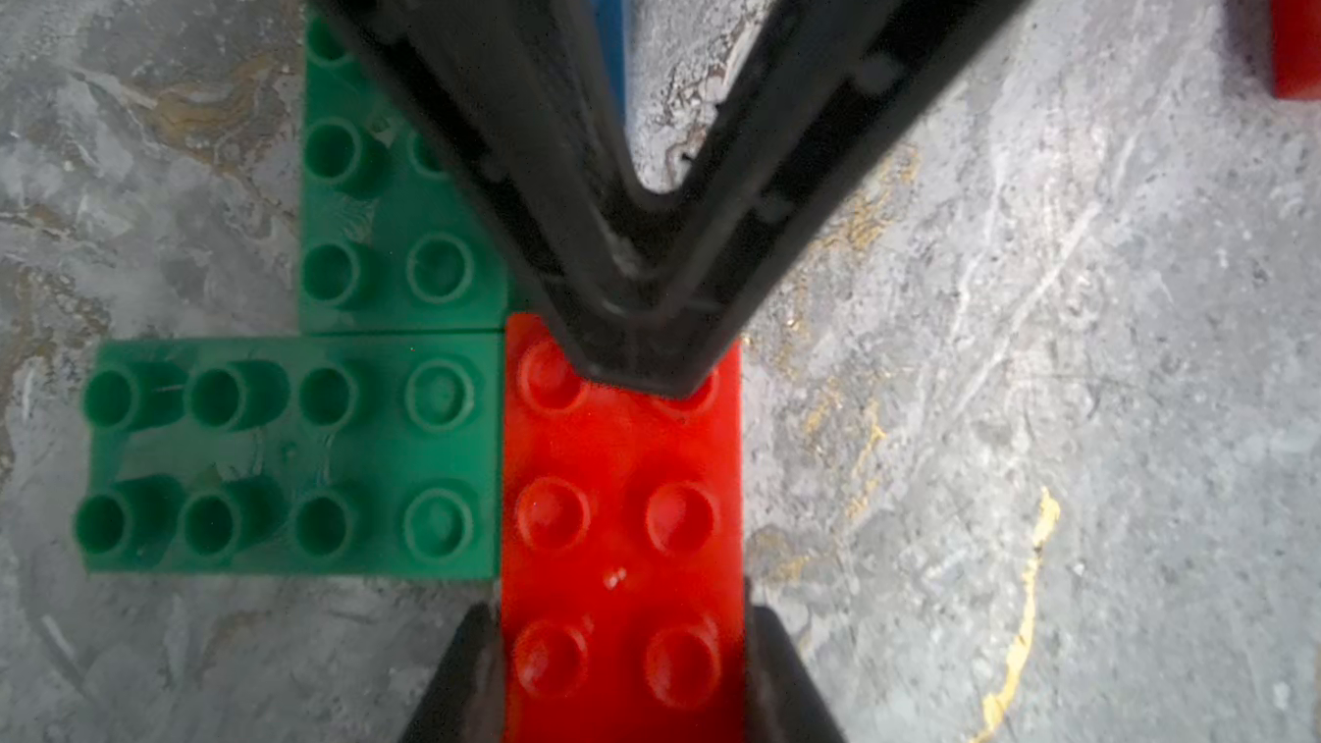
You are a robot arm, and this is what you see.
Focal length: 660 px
Scrolling through this picture from its upper end, which of the scattered lego at (619, 590) or the green brick at (280, 455) do you come across first?
Answer:
The green brick
Of the two ends of the x-interval covering the scattered lego at (619, 590) and the green brick at (280, 455), which, left or right, is set by the scattered lego at (619, 590)?
Answer:
Right
Mirror the photo across its vertical centre line. From the scattered lego at (619, 590), which way is the green brick at (280, 455) now, right or left?
Answer:
Right
